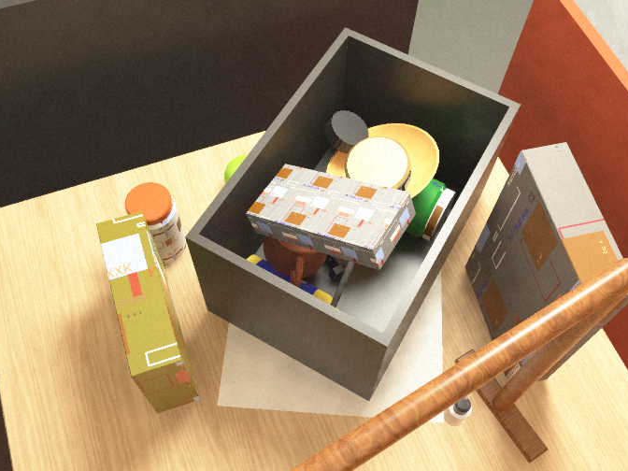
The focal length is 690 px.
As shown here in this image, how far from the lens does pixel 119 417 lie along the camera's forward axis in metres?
0.91

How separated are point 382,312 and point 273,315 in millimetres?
201

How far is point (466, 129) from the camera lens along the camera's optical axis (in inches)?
38.15

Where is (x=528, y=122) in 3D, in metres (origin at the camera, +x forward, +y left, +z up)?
(1.253, -0.390, 0.205)

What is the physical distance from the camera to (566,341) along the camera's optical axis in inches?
26.64

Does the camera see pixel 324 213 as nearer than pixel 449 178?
Yes

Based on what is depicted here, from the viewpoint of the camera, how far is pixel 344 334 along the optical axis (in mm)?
772

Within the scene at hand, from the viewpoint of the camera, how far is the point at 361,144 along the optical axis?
90.0 centimetres

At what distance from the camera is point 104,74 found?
44.41 inches

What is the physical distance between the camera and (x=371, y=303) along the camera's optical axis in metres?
0.99

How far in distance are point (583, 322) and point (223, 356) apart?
499mm

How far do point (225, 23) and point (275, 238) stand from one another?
440 mm

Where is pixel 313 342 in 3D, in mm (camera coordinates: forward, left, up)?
(852, 0, -132)

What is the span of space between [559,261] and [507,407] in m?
0.26

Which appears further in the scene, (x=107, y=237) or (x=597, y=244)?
(x=107, y=237)

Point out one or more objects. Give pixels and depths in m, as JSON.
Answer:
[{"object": "box", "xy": [540, 245], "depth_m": 0.761}, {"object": "jar", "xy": [159, 218], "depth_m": 0.912}, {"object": "cap", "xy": [346, 131], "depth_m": 0.965}]

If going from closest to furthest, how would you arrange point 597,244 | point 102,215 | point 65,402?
point 597,244
point 65,402
point 102,215

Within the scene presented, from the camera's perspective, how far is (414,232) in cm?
100.0
